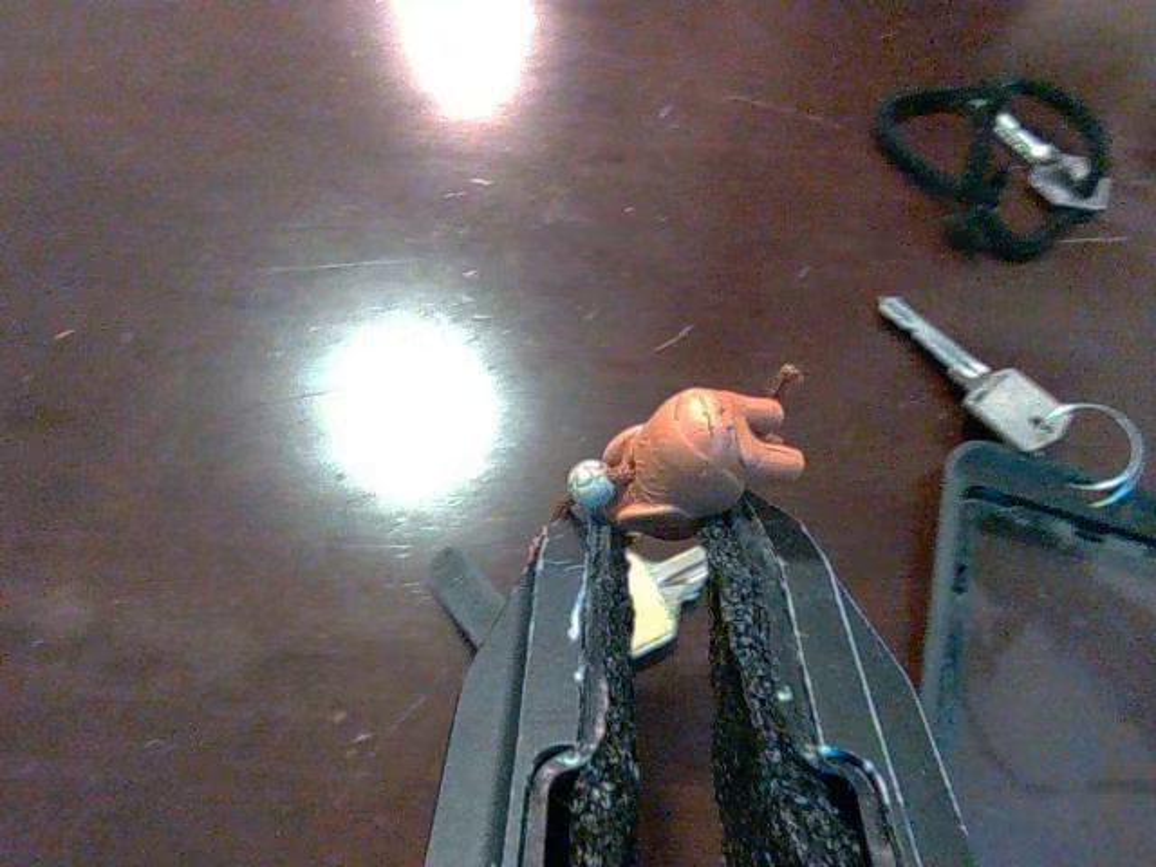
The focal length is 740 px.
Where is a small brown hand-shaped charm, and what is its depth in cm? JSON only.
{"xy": [680, 468], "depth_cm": 8.7}
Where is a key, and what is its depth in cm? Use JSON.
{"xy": [1001, 398], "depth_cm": 15.7}
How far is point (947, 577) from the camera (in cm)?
13.8
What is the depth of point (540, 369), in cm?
15.6
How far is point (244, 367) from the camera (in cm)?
15.2
